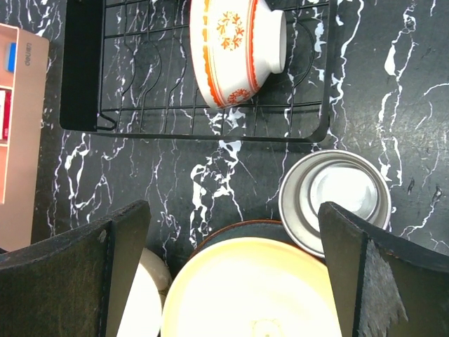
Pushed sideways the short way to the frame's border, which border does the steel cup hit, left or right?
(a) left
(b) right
b
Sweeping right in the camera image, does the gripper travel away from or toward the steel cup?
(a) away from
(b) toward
b
